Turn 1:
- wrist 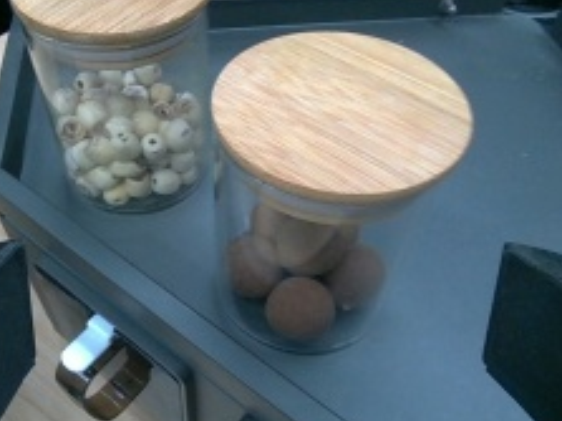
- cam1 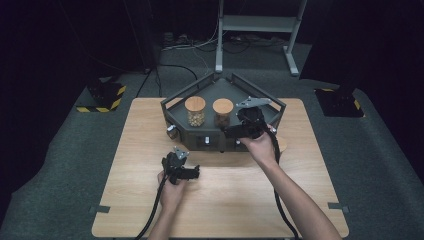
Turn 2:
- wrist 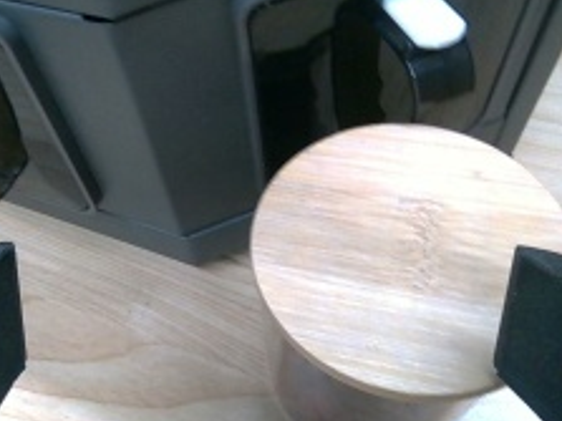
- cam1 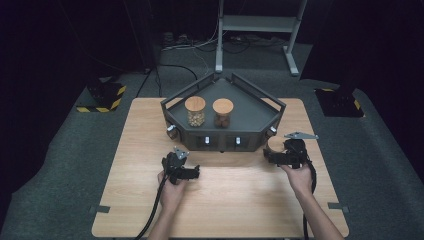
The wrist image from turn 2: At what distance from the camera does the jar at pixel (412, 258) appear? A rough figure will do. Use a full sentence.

The camera sees the jar at pixel (412, 258) at a depth of 118mm.

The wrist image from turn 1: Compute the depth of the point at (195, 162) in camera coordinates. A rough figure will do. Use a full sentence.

Measured from the camera, the point at (195, 162) is 225mm away.

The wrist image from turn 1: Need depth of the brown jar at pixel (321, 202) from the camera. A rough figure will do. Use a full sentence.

The depth at the brown jar at pixel (321, 202) is 130mm.

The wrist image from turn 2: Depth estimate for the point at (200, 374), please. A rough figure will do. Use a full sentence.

The distance between the lens and the point at (200, 374) is 191mm.

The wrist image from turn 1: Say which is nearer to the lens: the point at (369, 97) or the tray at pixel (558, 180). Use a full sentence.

The point at (369, 97) and the tray at pixel (558, 180) differ in depth, and the closer of them is the point at (369, 97).

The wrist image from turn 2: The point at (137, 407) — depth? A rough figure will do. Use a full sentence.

The point at (137, 407) is at a depth of 184mm.

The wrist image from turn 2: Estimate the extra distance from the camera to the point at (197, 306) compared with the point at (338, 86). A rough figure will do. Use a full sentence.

The offset in depth of the point at (197, 306) relative to the point at (338, 86) is 49mm.

